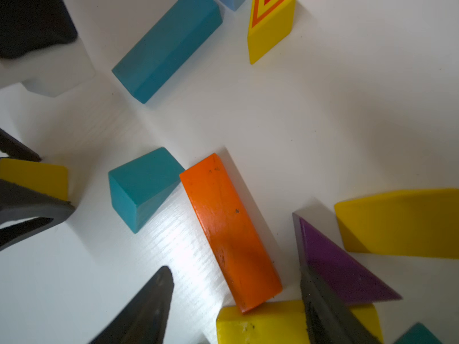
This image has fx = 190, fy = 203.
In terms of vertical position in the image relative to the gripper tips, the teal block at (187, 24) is further up.
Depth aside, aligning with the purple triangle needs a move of 0.063m right and 0.006m down.
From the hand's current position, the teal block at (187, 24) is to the left.
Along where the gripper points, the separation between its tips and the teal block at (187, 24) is 0.112m.
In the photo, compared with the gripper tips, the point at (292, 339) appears lower.
